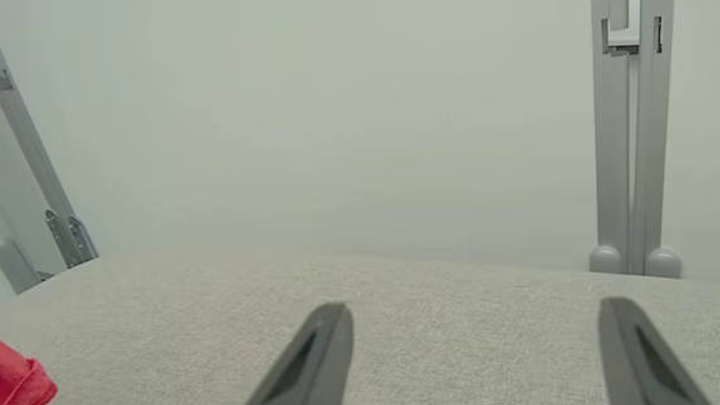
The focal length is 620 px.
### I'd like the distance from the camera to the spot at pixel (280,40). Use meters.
The camera is 0.837 m from the spot at pixel (280,40).

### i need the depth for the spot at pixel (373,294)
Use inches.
I'd estimate 18.4 in.

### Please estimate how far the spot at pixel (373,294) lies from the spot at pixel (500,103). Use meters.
I'd say 0.344 m.

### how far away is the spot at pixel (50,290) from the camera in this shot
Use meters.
Estimated at 0.627 m.

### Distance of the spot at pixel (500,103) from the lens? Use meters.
The spot at pixel (500,103) sits about 0.714 m away.

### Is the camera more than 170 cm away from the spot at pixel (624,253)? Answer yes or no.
no

